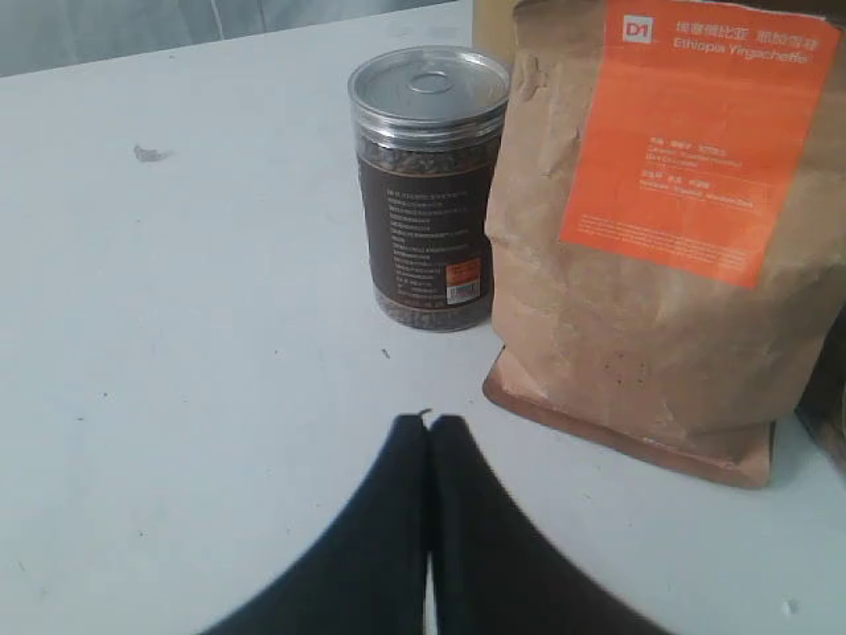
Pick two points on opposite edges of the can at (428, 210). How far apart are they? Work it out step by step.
Physical size ≈ 13.5 cm
Endpoints: (428, 46), (428, 330)
Size in pixels = 330 − 46 = 284 px
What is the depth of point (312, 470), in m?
0.271
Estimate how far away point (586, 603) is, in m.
0.064
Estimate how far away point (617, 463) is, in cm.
26.5
